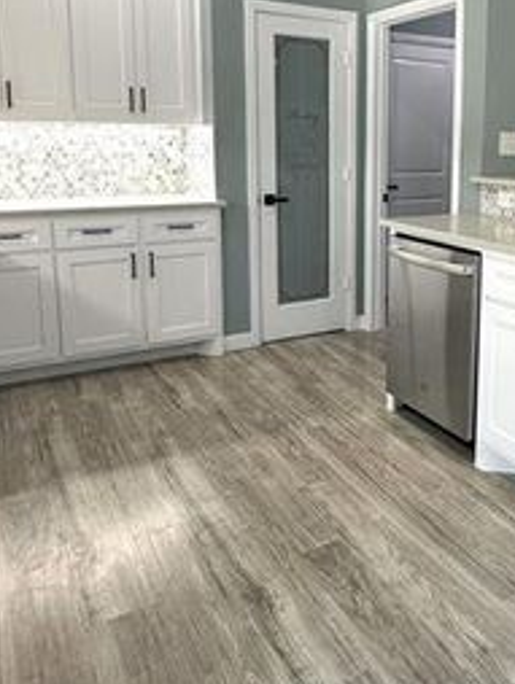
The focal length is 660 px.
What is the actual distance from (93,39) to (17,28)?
378 millimetres

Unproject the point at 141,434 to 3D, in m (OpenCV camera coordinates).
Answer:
(-0.48, 0.38, 3.26)

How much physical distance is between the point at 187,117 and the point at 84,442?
199 centimetres

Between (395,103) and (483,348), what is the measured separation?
3.15m

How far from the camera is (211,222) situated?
401cm

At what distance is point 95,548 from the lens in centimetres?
248

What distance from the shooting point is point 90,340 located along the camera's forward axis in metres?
3.93

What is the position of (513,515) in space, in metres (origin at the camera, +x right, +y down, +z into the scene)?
(0.94, 0.62, 2.40)

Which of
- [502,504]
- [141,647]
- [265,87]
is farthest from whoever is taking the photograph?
[265,87]

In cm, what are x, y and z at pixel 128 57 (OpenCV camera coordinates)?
(-73, -168, 385)

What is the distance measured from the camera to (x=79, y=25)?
147 inches

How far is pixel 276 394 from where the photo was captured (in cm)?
361

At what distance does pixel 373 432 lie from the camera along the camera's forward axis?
122 inches

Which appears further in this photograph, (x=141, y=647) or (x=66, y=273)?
(x=66, y=273)

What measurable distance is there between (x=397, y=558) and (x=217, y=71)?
289 centimetres

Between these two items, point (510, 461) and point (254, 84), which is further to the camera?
point (254, 84)

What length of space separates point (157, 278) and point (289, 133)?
123 cm

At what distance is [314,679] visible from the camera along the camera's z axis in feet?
6.07

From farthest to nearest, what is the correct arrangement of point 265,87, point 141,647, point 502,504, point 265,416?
point 265,87 > point 265,416 > point 502,504 > point 141,647

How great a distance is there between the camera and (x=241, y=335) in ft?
14.1

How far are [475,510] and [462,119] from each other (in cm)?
202

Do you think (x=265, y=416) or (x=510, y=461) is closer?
(x=510, y=461)

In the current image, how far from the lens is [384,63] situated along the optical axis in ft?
13.3
